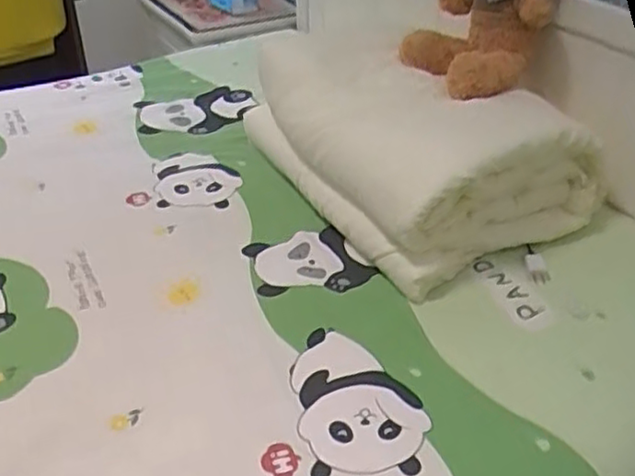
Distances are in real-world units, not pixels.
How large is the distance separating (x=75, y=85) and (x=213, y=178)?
58.3cm

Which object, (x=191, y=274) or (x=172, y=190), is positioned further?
(x=172, y=190)

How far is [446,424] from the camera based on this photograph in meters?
0.849

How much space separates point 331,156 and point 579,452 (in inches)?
22.27

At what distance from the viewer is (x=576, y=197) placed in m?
1.094

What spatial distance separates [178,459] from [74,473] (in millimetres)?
118

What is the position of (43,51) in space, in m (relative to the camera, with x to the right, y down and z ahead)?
(-0.820, -0.561, 2.028)

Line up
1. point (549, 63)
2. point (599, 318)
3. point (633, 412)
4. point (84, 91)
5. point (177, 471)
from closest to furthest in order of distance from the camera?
point (177, 471) < point (633, 412) < point (599, 318) < point (549, 63) < point (84, 91)

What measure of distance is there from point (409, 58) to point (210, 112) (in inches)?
20.00

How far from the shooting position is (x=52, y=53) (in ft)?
6.786

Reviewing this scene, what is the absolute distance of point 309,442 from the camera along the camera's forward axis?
0.806 metres

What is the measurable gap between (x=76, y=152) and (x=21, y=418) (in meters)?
0.654

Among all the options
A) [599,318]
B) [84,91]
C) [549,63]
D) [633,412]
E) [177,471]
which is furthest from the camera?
[84,91]

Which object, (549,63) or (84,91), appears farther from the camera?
(84,91)

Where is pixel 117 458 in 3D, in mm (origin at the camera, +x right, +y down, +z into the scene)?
(-237, 261, 803)

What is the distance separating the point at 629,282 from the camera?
3.374ft

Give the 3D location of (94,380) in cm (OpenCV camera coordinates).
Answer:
(-29.5, 18.9, 89.4)

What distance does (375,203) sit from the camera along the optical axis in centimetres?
101.9

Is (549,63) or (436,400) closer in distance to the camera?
(436,400)

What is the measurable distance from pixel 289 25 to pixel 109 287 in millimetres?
1145

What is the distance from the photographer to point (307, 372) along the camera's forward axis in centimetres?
90.1

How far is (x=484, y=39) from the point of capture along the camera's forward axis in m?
1.180

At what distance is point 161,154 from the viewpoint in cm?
138.5
